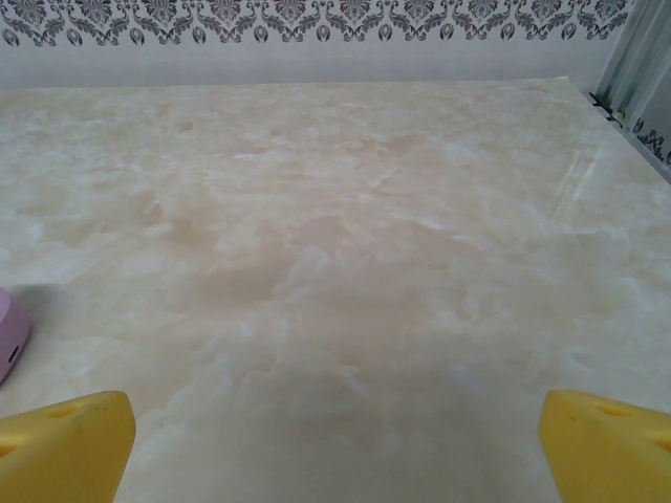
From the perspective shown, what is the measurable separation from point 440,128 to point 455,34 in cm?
12.1

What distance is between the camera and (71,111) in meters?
0.38

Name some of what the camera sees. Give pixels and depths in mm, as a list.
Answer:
- pink case (7, 335): 189 mm

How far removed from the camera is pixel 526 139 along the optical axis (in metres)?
0.34

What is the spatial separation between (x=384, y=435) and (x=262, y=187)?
7.42 inches

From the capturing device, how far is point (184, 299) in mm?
226

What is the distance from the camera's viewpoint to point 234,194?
0.950 ft

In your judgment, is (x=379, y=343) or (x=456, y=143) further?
(x=456, y=143)

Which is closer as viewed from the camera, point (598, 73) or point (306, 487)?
point (306, 487)

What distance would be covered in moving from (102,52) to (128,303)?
0.31 metres

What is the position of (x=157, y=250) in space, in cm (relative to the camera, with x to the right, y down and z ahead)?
(-10.9, -0.3, 25.2)

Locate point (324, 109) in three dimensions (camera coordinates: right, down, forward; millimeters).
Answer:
(-10, -134, 376)

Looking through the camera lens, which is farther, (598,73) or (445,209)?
(598,73)

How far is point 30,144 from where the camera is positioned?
0.34 meters

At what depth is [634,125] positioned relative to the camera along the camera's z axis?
1.383 feet

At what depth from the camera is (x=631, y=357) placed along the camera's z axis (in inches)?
7.86

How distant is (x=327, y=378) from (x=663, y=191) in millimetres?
278

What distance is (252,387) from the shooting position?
191 millimetres
